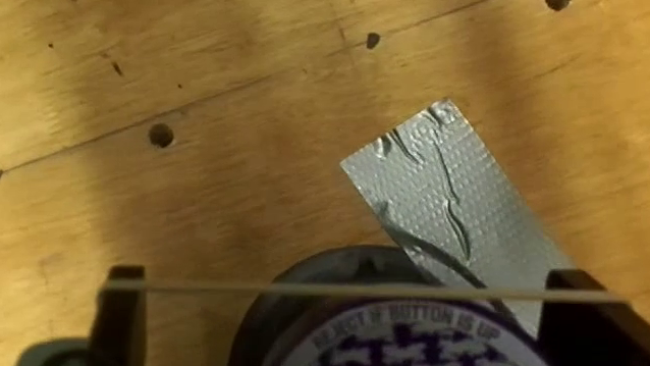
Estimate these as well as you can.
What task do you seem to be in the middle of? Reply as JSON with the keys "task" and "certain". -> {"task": "reaching for or handling a round lidded container", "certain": false}
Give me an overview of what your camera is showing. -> I'm looking down at a worn wooden surface with a few dark holes and a thin line running across it. A wrinkled strip of silver tape lies on it, next to a dark round object topped by a white and purple lid with printed text. Dark gripper parts show at the lower left and right, with a thin tan band stretched between them.
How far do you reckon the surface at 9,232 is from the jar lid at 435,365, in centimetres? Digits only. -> 19.7
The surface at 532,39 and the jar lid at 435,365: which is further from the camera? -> surface at 532,39
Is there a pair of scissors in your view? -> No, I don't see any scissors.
